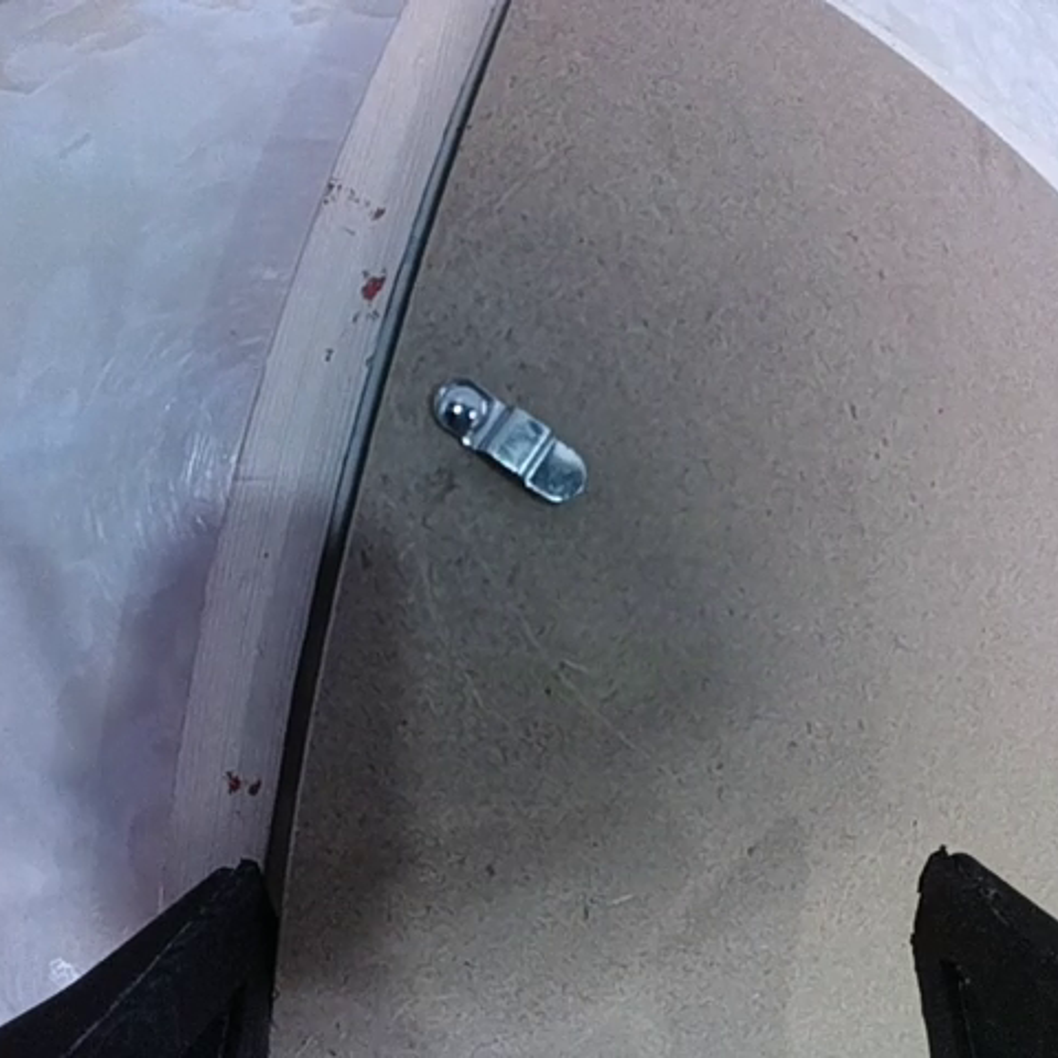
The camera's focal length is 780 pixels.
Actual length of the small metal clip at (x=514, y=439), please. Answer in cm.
approx. 3.2 centimeters
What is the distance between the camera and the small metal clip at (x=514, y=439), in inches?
approx. 5.4 inches
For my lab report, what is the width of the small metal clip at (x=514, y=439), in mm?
approx. 11 millimeters
